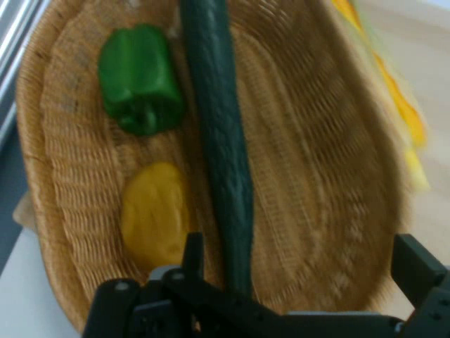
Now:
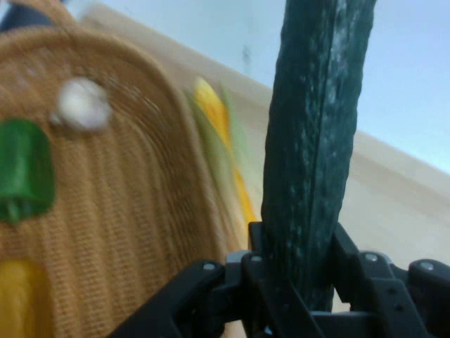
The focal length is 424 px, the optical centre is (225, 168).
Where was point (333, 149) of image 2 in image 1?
out of view
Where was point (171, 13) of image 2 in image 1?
out of view
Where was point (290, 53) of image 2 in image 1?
out of view
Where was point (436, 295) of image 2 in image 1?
out of view
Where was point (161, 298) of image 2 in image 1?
on the gripper
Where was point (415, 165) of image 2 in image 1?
out of view
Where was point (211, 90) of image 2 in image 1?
out of view
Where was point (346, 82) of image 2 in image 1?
out of view
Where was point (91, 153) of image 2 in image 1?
hidden
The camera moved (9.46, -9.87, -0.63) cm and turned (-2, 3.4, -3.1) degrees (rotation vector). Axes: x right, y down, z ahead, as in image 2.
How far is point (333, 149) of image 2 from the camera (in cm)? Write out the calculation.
Same point in image 1: out of view, so can't triangulate
Depth ≈ 14.1 cm
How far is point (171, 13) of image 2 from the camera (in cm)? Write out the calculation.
Same point in image 1: out of view, so can't triangulate
Depth ≈ 43.2 cm
